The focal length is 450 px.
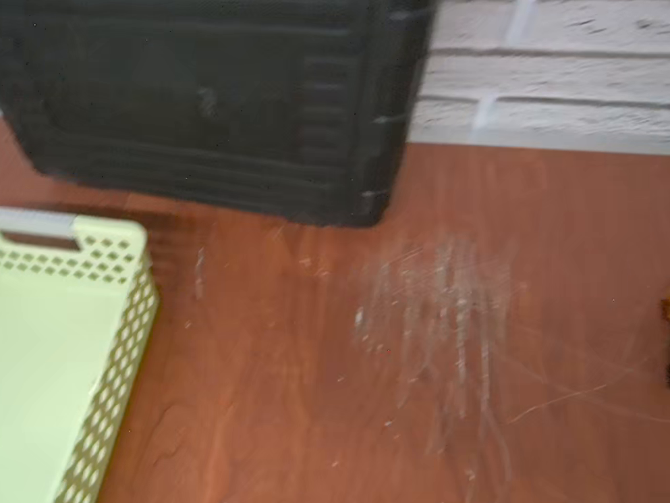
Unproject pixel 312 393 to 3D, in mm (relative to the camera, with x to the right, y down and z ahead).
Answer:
(-20, 100, 342)

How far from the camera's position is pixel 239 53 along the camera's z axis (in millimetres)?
301

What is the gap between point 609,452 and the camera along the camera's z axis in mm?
348

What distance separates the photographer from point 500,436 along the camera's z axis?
0.34m

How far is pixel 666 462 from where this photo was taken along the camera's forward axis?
34.9cm

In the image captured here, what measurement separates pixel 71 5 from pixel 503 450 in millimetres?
406

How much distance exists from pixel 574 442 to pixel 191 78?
352 mm

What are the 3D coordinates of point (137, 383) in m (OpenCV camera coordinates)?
(-0.157, 0.098, 0.331)

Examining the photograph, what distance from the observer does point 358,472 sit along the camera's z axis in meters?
0.31

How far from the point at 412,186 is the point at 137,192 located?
10.73 inches

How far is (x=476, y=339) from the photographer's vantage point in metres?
0.38

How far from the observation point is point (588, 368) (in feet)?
1.25

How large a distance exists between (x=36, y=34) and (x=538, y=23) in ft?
1.43

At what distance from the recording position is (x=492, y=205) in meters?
0.46

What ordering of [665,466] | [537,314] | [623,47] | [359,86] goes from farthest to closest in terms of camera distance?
1. [623,47]
2. [537,314]
3. [665,466]
4. [359,86]

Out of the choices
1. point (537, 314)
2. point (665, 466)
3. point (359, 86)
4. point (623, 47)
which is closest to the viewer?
point (359, 86)

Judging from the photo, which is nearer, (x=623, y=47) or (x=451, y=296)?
(x=451, y=296)

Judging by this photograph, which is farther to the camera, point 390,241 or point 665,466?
point 390,241

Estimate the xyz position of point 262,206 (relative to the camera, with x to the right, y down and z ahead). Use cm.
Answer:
(-7.0, -3.8, 41.6)

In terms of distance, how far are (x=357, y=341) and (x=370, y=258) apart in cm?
7.7

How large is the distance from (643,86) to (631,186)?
0.10m

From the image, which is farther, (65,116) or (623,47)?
(623,47)

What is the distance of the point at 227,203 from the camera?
42.3cm
